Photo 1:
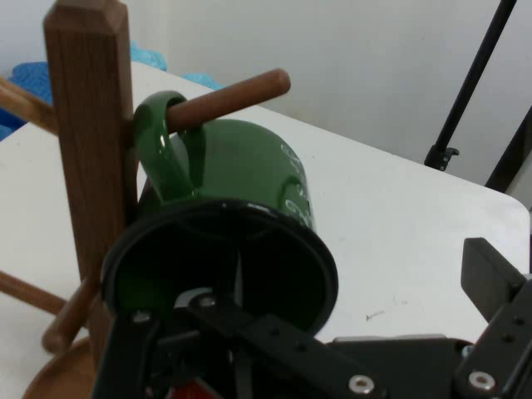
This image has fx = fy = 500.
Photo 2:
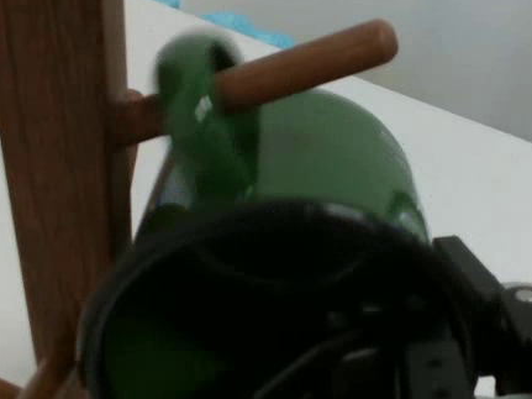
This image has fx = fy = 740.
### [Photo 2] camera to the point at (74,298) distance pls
19.4 centimeters.

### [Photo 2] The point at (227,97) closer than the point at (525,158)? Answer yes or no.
Yes.

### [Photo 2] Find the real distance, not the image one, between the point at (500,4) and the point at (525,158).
42.4 centimeters.

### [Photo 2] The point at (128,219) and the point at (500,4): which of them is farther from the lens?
The point at (500,4).

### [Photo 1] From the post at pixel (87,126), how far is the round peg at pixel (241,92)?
5.8 centimeters.

